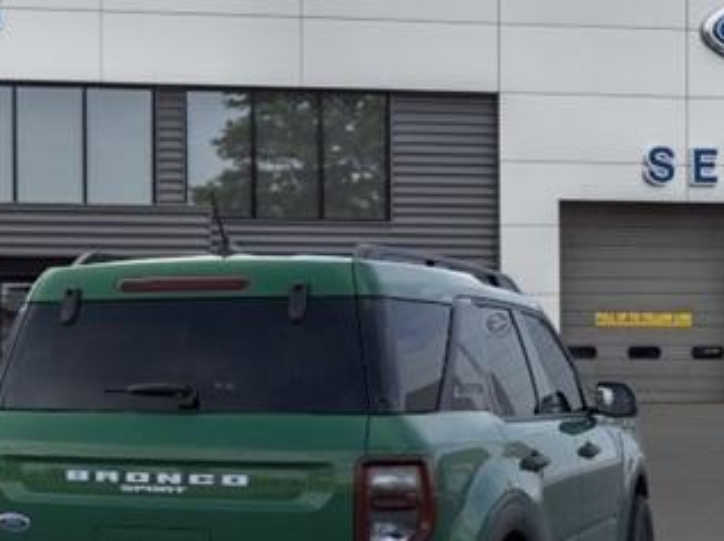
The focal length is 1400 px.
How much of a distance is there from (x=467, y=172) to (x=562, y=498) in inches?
866

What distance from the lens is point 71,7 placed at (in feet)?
84.3

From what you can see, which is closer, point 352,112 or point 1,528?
point 1,528

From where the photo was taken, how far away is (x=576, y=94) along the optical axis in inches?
1086

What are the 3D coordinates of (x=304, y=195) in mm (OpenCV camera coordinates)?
(-1089, -1422, 26690)

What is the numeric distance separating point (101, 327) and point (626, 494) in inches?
123

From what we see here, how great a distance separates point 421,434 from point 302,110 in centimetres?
2270

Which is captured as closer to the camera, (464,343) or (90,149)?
(464,343)

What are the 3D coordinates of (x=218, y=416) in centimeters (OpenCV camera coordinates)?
(-45, 46, 438)

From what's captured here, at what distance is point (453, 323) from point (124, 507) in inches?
53.4

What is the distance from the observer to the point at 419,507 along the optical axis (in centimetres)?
425

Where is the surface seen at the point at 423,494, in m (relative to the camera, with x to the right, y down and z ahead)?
(0.19, 0.68, 4.25)

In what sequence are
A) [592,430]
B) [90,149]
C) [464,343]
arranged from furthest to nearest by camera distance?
[90,149] > [592,430] > [464,343]

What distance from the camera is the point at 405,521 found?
4238 mm

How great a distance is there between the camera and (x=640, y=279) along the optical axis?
92.9 feet

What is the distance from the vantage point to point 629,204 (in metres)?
28.2

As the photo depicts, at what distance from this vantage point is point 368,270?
15.1ft

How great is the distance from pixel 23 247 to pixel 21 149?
2.22m

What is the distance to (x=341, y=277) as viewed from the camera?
4.55 metres

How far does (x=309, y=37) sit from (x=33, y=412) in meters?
22.4

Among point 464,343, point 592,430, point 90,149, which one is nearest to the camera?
point 464,343

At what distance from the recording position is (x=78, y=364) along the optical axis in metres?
4.68

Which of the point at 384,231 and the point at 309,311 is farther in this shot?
the point at 384,231
